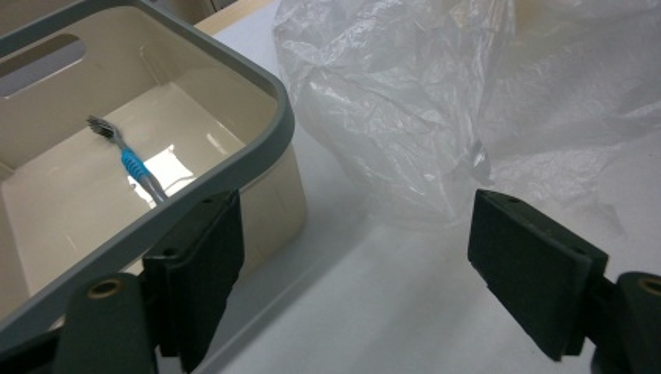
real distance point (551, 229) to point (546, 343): 25mm.
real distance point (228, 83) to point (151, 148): 114mm.
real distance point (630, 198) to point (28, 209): 419mm.
